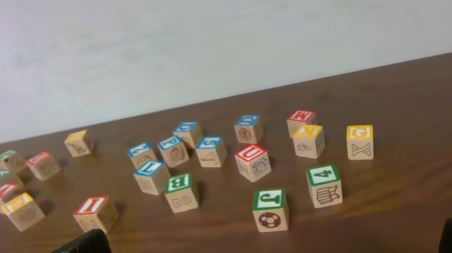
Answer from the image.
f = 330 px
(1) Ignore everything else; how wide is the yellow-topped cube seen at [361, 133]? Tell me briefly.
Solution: Somewhere near 29 millimeters.
